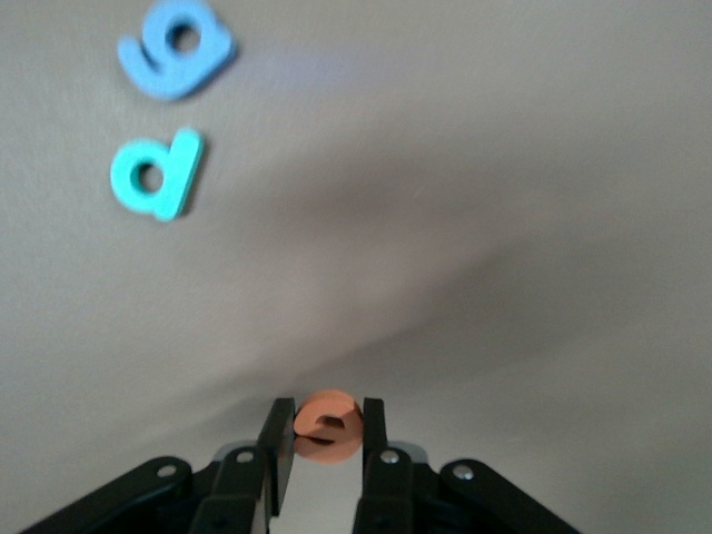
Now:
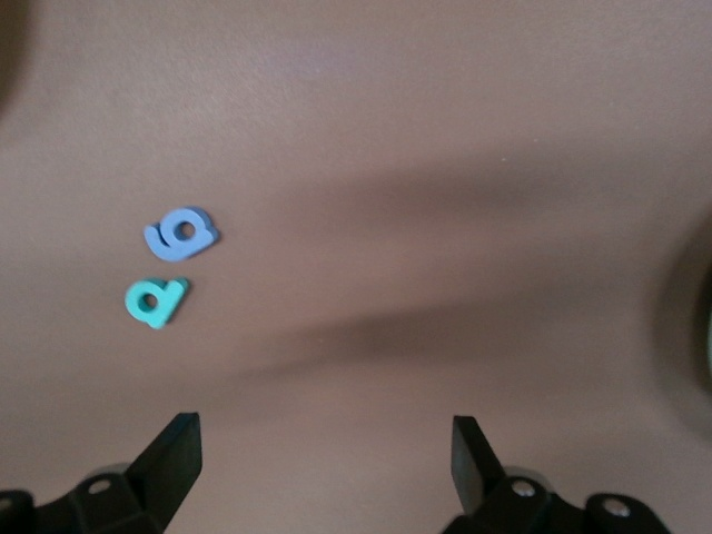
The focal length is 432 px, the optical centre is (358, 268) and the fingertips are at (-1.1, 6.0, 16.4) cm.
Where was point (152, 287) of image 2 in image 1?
[150, 151]
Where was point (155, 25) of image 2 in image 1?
out of view
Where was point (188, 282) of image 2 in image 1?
[202, 136]
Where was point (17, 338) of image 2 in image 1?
out of view
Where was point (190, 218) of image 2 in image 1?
[188, 11]
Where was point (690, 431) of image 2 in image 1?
out of view
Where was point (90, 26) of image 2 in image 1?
out of view
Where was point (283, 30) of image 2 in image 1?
out of view
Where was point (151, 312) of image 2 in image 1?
[156, 197]
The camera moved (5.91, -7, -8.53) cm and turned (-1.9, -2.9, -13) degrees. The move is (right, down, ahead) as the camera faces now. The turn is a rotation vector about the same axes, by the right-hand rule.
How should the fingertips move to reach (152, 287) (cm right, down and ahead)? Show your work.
Match in image 1: (150, 151)
Lens distortion: small
With the camera's turn undone = (150, 151) rotated by (1.9, 2.9, 13) degrees = (207, 97)
Shift in y = 97 - 287 = -190 px
Pixels from centre = 97 - 268 = -171 px
Depth = (focal length * move down - pixels from centre * move ahead) / shift = (432 * (-7) - (-171) * (-8.53)) / (-190) = (-3024 - 1458.63) / (-190) = -4482.63 / (-190) = 23.6 cm
Right of the camera = (x - centre x) * depth / focal length = (152 - 358) * 23.6 / 432 = -11.3 cm
Down from the camera = (y - centre y) * depth / focal length = (287 - 268) * 23.6 / 432 = 1.0 cm
Offset = (right, down, depth) - fingertips = (-11.3, 1.0, 23.6) - (-1.1, 6.0, 16.4) = (-10.2, -5.0, 7.2) cm
Is that point where the fingertips would close? no
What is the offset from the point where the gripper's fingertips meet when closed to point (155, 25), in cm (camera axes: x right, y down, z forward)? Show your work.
Match in image 1: out of view, so can't triangulate
Estimated depth ~ 20.3 cm
Right of the camera ~ -9.7 cm
Down from the camera ~ -11.6 cm
Offset = (right, down, depth) - fingertips = (-9.7, -11.6, 20.3) - (-1.1, 6.0, 16.4) = (-8.6, -17.6, 3.9) cm
Is that point where the fingertips would close? no
